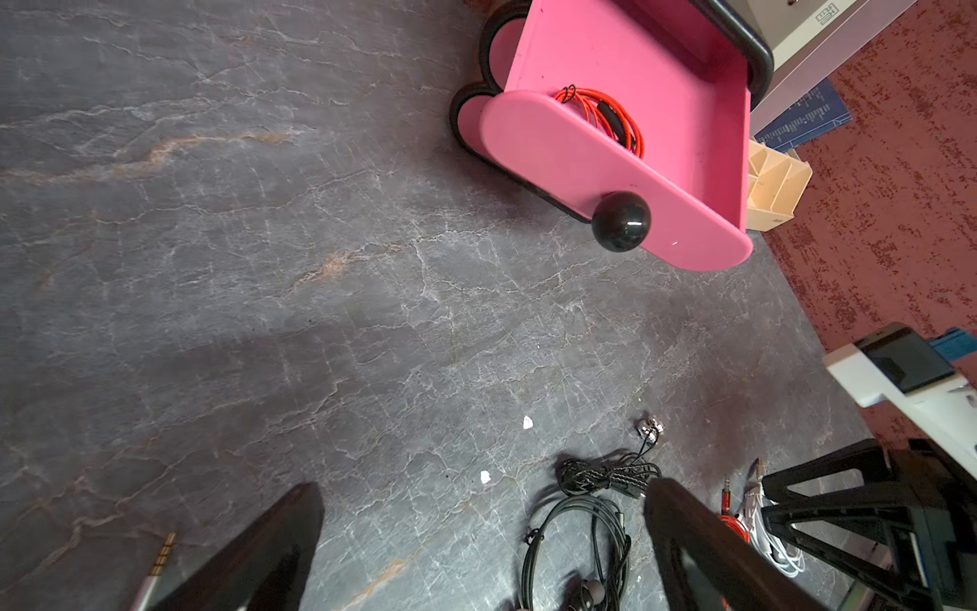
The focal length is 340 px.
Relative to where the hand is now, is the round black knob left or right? Right
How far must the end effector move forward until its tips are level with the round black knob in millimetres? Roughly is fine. 115 mm
